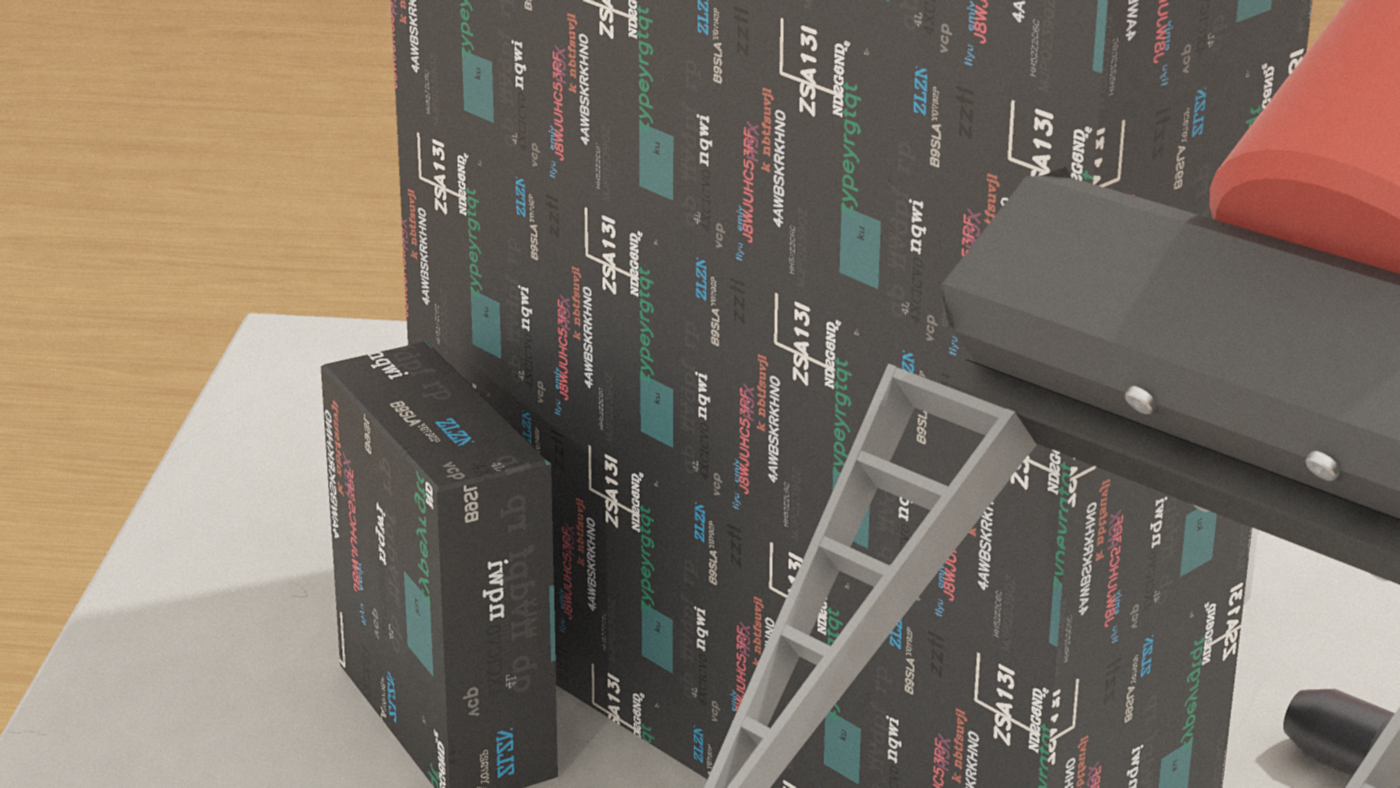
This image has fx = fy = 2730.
From where the picture was taken, the box at pixel (442, 568) is about 58.0 cm away.
Point (30, 448) and the box at pixel (442, 568) sit about 184.8 cm from each other.
Going straight from point (760, 761) to point (1030, 513) covers 11.3 cm.
Point (760, 761) has a depth from the camera of 41.9 cm.
In this photo, of point (1291, 392) and point (640, 450), the one closer to the camera is point (1291, 392).
Checking point (1030, 513) against point (362, 342), the one with less depth is point (1030, 513).
Point (30, 448) is at a depth of 235.3 cm.
The depth of point (719, 359) is 56.7 cm.
